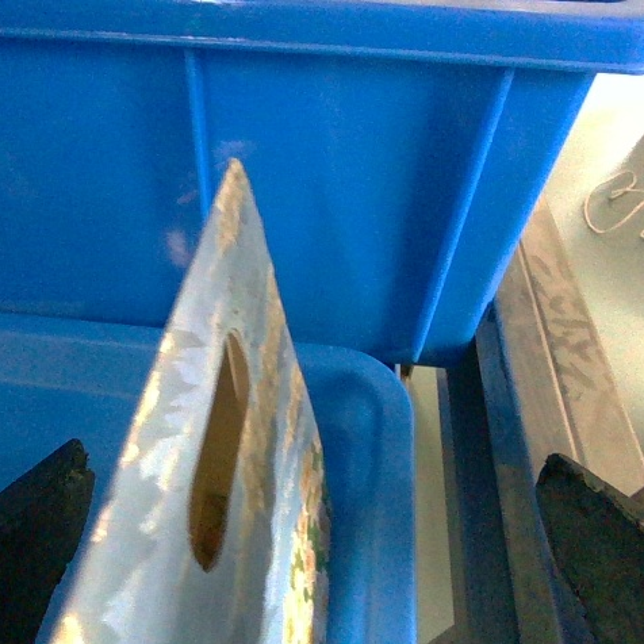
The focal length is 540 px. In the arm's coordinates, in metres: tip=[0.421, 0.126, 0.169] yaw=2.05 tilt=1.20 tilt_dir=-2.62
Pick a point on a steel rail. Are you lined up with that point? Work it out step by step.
Steel rail: at (559, 407)
Where the gripper would land, going straight down: (323, 592)
Gap right in the image ≈ 0.101 m
Gap up in the image ≈ 0.075 m
Image right, in the arm's axes = (cos(yaw), sin(yaw)) = (cos(2.05), sin(2.05)) = (-0.461, 0.887)
Image up, in the arm's axes = (-sin(yaw), cos(yaw)) = (-0.887, -0.461)
Move = gap right * image right + gap up * image up = 0.101 * (-0.461, 0.887) + 0.075 * (-0.887, -0.461) = (-0.113, 0.055) m
Goal = tip + move = (0.421, 0.126) + (-0.113, 0.055) = (0.308, 0.181) m
Length of the move = sqrt((-0.113)^2 + 0.055^2) = 0.126 m
Lined up (within 0.02 m)? 0.126 >= 0.02, so no
